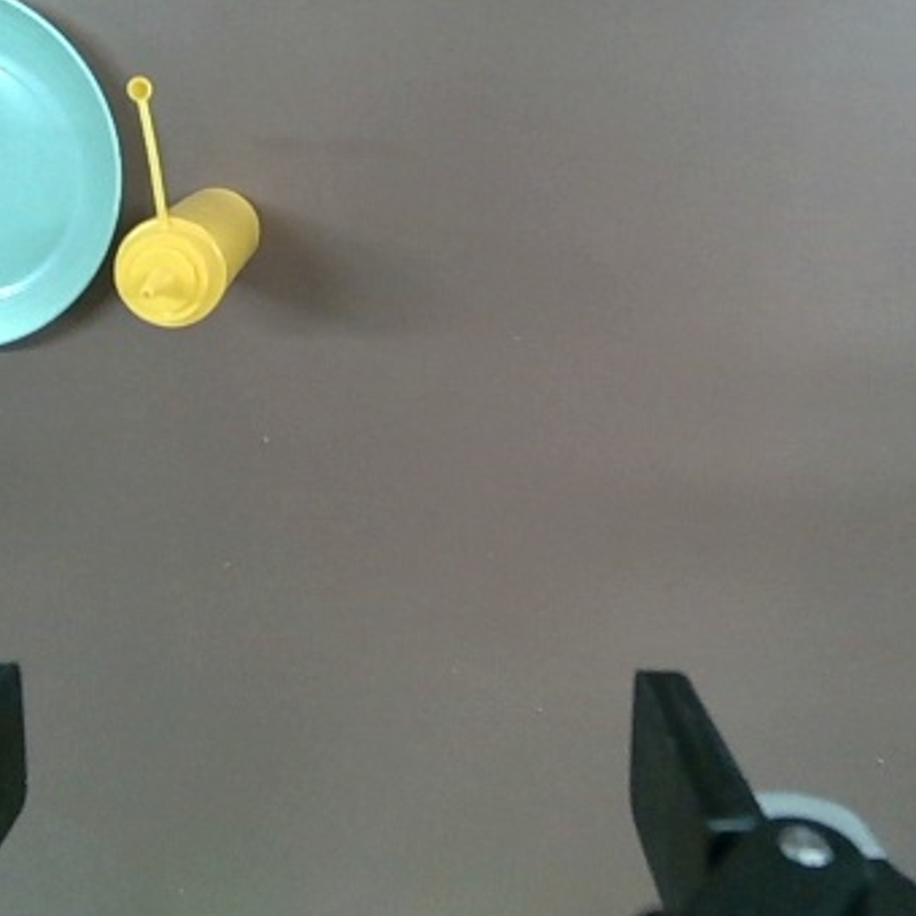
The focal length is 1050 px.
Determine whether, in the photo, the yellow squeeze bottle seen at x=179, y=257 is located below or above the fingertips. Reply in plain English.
The yellow squeeze bottle seen at x=179, y=257 appears above the fingertips in the photo.
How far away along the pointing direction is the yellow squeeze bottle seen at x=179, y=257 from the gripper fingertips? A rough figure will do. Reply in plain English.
The approach depth from the fingertips to the yellow squeeze bottle seen at x=179, y=257 is about 11 inches.
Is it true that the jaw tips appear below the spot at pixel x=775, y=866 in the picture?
No.
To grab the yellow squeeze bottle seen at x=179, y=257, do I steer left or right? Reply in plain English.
To center on the yellow squeeze bottle seen at x=179, y=257, the arm must translate left.
